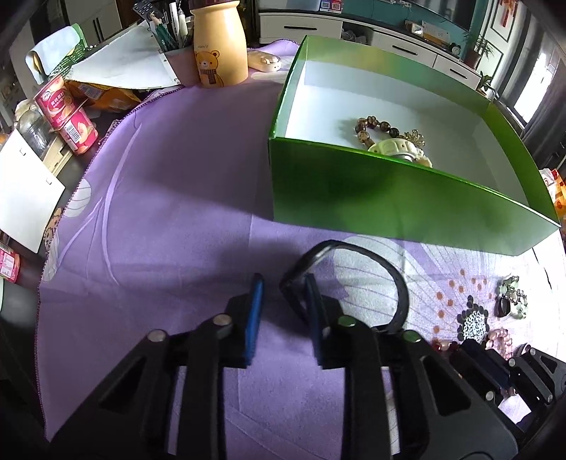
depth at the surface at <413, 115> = 219 millimetres
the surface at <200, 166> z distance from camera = 169 millimetres
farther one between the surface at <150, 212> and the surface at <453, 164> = the surface at <453, 164>
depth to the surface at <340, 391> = 97 millimetres
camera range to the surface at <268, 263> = 133 millimetres
